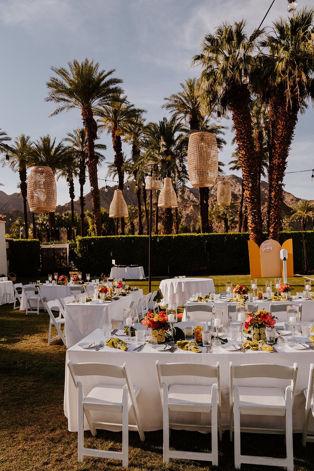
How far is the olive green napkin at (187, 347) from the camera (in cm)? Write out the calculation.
Endpoints: (176, 345), (200, 349)
Real span ≈ 25.1 cm
Span in pixels = √((200 − 176)² + (349 − 345)²) = 24 px
Focal length ≈ 340 px
Depth = focal length × real span ÷ span in pixels = 340 × 25.1 ÷ 24 = 355.6 cm
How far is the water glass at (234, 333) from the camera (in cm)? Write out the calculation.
Endpoints: (235, 326), (235, 340)
Real span ≈ 15.5 cm
Span in pixels = 340 − 326 = 14 px
Depth = focal length × real span ÷ span in pixels = 340 × 15.5 ÷ 14 = 376.4 cm
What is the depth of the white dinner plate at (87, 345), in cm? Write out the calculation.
Endpoints: (78, 345), (96, 344)
Real span ≈ 19.2 cm
Span in pixels = √((96 − 78)² + (345 − 344)²) = 18 px
Depth = focal length × real span ÷ span in pixels = 340 × 19.2 ÷ 18 = 362.7 cm
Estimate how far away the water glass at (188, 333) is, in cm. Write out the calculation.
Endpoints: (188, 326), (188, 340)
Real span ≈ 15.3 cm
Span in pixels = 340 − 326 = 14 px
Depth = focal length × real span ÷ span in pixels = 340 × 15.3 ÷ 14 = 371.6 cm
